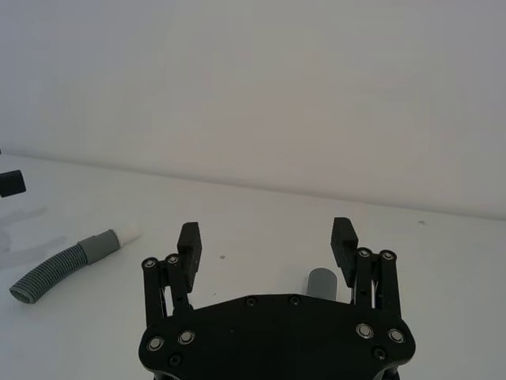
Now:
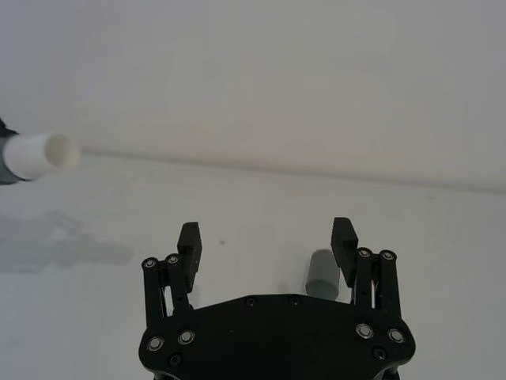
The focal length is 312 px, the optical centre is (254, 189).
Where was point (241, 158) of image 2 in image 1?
[241, 176]
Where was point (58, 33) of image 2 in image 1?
[70, 50]
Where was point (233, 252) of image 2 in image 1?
[233, 268]
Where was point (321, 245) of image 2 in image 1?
[318, 265]
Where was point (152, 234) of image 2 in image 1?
[154, 248]
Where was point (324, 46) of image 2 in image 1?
[326, 75]
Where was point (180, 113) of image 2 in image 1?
[184, 130]
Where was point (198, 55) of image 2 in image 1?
[205, 77]
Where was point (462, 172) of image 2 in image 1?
[452, 197]
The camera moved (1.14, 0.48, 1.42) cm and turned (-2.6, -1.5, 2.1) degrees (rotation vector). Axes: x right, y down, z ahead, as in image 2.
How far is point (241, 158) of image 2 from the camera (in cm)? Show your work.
Same point in image 1: (241, 176)
Lens distortion: small
With the camera's turn undone = (241, 176) rotated by (2.6, 1.5, -2.1) degrees = (248, 162)
Parallax in x = 248 - 241 = 7 px, too small to triangulate
Depth by eye ≈ 46.0 cm
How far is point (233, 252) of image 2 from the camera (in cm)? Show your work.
Same point in image 1: (233, 268)
Lens distortion: small
With the camera's turn undone = (233, 268) rotated by (2.6, 1.5, -2.1) degrees = (244, 254)
Parallax in x = 244 - 233 = 11 px
Pixels from centre = 244 - 254 = -10 px
Depth = (focal length · move right - pixels from centre · move ahead) / parallax = (312 · 1.14 - (-10) · 1.42) / 11 = (355.68 - (-14.2)) / 11 = 369.88 / 11 = 33.6 cm
